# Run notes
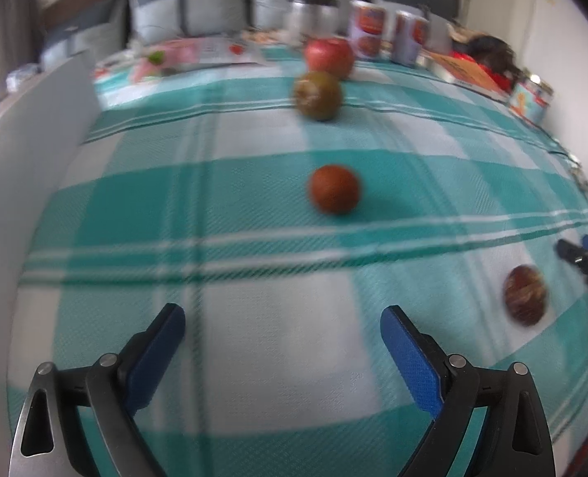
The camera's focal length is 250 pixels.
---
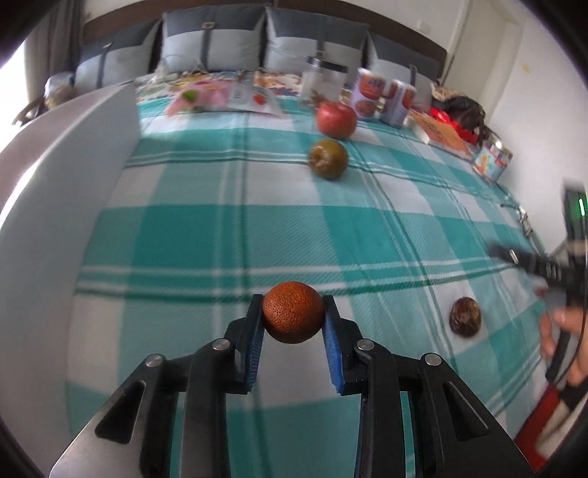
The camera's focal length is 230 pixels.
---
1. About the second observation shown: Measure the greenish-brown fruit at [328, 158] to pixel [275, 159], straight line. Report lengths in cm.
It comes to 6.9 centimetres.
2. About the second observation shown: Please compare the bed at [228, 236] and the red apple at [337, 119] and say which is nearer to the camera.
I'd say the bed.
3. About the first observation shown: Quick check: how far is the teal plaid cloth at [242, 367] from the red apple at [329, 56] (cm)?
They're about 31.9 centimetres apart.
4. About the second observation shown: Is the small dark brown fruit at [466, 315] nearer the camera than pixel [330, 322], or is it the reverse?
Pixel [330, 322], I think.
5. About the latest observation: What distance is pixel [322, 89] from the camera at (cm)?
Somewhere near 36.9 centimetres.
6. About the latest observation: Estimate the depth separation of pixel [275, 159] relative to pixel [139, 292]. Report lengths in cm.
Something like 12.6 centimetres.
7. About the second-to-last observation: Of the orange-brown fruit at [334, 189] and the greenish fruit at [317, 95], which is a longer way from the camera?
My answer is the greenish fruit.
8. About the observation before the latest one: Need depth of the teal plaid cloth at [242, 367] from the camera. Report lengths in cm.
Approximately 10.0 centimetres.
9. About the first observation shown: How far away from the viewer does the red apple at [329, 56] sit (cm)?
Its depth is about 24.8 centimetres.
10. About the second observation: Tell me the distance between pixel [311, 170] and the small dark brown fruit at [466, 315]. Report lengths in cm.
Roughly 23.1 centimetres.
